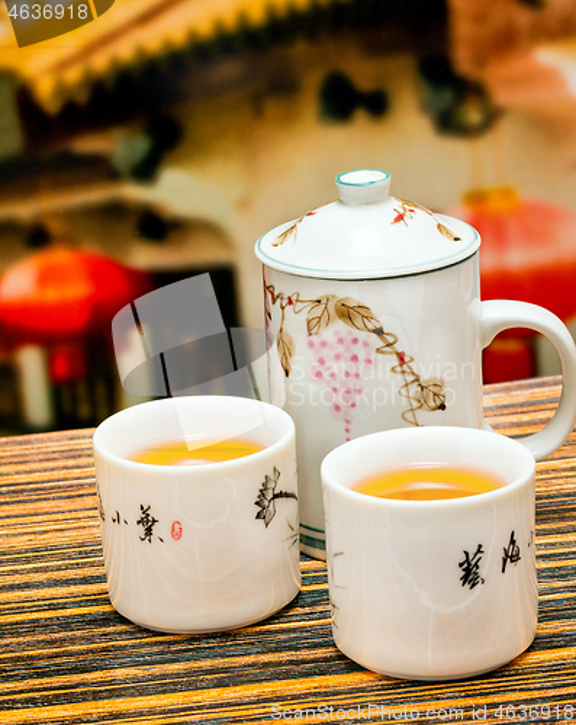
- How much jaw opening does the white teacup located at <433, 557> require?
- The estimated width of the white teacup located at <433, 557> is 6.6 cm.
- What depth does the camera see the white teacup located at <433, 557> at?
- In camera coordinates, the white teacup located at <433, 557> has a depth of 45.7 cm.
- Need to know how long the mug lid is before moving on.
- The maximum extent of the mug lid is roughly 8.1 cm.
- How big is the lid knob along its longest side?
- The estimate for the length of the lid knob is 1.9 cm.
